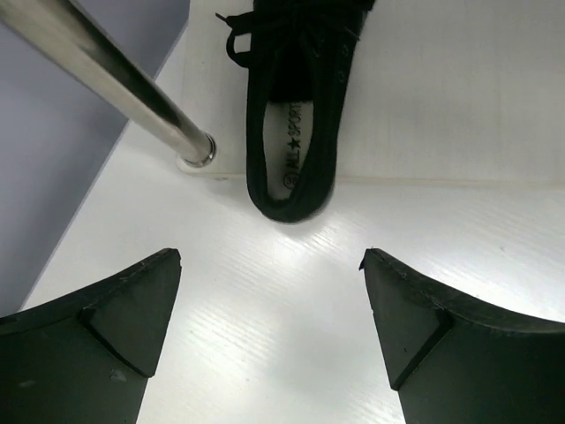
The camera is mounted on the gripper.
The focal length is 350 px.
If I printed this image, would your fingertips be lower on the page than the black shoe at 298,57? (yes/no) Yes.
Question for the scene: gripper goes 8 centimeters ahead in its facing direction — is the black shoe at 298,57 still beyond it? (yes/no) Yes.
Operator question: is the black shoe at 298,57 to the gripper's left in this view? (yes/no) No.
